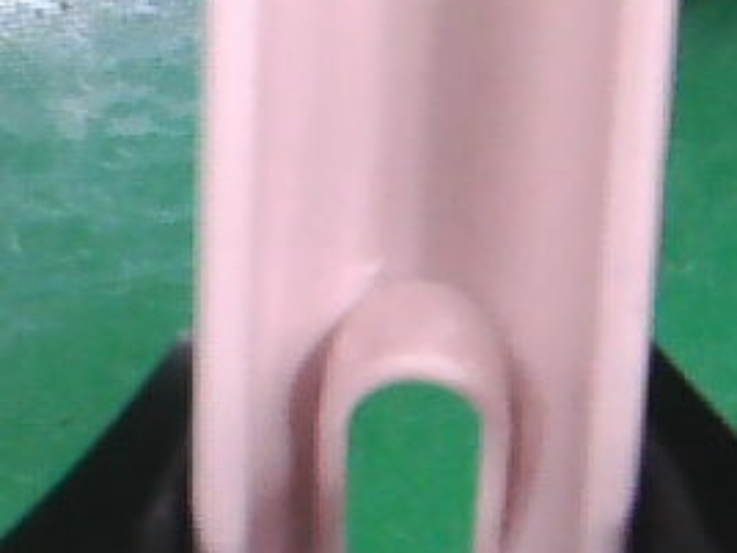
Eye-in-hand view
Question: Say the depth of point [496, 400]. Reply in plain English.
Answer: The depth of point [496, 400] is 0.109 m.

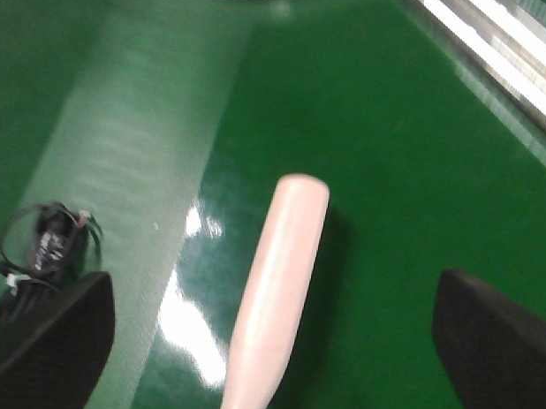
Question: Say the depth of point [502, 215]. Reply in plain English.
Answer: The depth of point [502, 215] is 0.329 m.

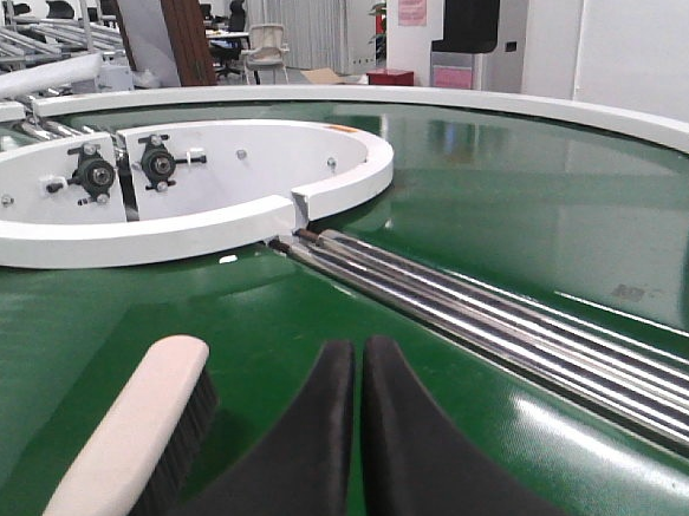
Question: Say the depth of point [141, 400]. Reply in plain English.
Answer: The depth of point [141, 400] is 0.314 m.

